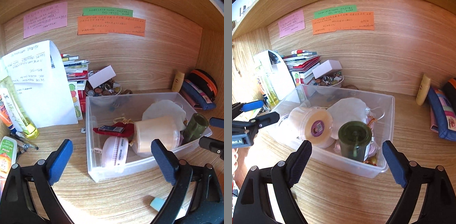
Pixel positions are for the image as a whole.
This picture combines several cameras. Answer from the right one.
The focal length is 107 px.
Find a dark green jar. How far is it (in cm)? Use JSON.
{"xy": [355, 137], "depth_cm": 12.0}
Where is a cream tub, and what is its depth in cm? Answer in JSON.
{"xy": [313, 125], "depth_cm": 16.2}
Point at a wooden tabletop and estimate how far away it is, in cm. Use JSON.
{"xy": [408, 120], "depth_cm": 25.2}
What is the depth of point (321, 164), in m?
0.193
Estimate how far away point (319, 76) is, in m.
0.316
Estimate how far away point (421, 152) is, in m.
0.184
